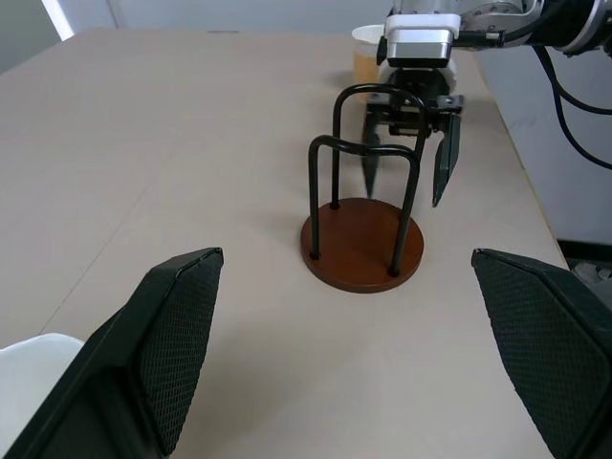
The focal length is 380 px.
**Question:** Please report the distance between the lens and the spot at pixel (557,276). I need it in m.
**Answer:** 0.074 m

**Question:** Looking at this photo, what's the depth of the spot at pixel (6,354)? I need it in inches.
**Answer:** 6.6 in

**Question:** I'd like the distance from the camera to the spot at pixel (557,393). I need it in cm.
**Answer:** 6.8 cm

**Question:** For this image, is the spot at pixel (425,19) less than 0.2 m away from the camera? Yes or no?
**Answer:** no

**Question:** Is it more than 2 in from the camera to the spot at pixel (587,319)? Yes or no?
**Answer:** yes

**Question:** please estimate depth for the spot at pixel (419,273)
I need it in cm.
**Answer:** 29.9 cm

